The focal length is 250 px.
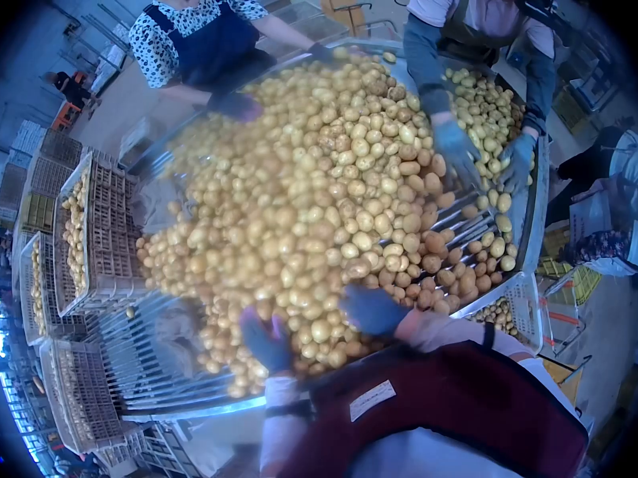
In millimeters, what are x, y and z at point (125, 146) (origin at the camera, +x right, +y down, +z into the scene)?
(-1395, -687, 1269)

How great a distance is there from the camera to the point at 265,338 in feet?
1.63

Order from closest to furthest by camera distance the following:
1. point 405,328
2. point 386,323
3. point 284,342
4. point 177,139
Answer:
point 405,328, point 386,323, point 284,342, point 177,139

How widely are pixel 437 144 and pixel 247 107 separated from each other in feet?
1.84

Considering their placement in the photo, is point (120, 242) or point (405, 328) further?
point (120, 242)

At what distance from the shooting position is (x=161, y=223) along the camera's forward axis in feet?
2.12

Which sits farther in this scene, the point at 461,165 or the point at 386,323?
the point at 461,165

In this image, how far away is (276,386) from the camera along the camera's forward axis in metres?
0.43

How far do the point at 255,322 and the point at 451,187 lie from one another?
0.58m

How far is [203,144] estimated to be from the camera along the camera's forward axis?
70.9 centimetres

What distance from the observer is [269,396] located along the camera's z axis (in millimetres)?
426

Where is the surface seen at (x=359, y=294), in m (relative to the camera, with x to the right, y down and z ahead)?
(0.080, 0.109, 0.468)

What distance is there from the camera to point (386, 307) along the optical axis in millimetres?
438

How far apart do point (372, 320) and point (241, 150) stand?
0.56 meters

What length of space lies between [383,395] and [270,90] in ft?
2.71

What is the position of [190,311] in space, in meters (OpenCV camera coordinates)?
(-0.365, 0.205, 0.604)

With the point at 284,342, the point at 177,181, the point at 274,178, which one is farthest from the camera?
the point at 177,181

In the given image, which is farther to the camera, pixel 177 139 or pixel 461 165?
pixel 177 139

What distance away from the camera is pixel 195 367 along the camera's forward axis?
573 millimetres

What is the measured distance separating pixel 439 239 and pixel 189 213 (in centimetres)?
64.1

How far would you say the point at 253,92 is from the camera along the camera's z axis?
67.7 centimetres

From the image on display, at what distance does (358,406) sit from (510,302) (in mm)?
946

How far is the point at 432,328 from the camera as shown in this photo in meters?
0.36
